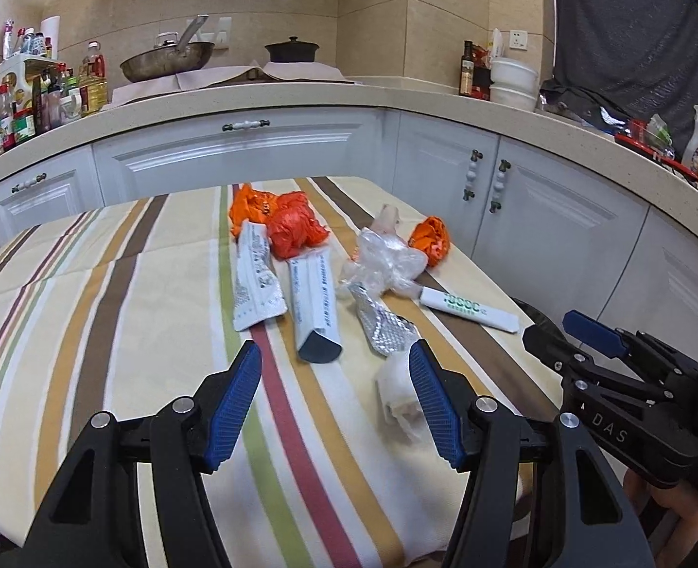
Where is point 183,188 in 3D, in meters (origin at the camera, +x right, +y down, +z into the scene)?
(-0.402, -0.230, 0.624)

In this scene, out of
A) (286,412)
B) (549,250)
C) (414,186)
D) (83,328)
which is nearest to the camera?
(286,412)

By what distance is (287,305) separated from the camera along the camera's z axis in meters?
0.23

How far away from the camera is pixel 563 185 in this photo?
0.42m

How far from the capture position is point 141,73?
53.7cm

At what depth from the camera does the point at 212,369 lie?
0.18 meters

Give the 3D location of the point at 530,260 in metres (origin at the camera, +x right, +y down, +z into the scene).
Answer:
(0.375, -0.046, 0.539)

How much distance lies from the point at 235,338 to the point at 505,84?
3.540ft

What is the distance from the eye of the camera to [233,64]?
2.952 ft

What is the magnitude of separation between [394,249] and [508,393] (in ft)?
0.48

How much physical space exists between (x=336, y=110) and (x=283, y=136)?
6.43 inches

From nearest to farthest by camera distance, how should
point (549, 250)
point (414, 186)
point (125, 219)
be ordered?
point (125, 219) < point (549, 250) < point (414, 186)

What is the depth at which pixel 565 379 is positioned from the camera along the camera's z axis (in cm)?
11.8

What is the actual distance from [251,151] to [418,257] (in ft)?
1.94

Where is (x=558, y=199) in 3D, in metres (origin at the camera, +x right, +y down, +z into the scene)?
(0.392, -0.151, 0.444)

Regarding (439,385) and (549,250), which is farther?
(549,250)

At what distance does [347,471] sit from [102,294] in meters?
0.27

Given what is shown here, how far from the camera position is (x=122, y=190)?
0.54m

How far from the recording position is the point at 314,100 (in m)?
0.65

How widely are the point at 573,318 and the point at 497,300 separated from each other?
85mm

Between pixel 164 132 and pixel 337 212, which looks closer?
pixel 337 212

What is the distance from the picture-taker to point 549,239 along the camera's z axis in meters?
0.49

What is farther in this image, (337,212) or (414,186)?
(414,186)
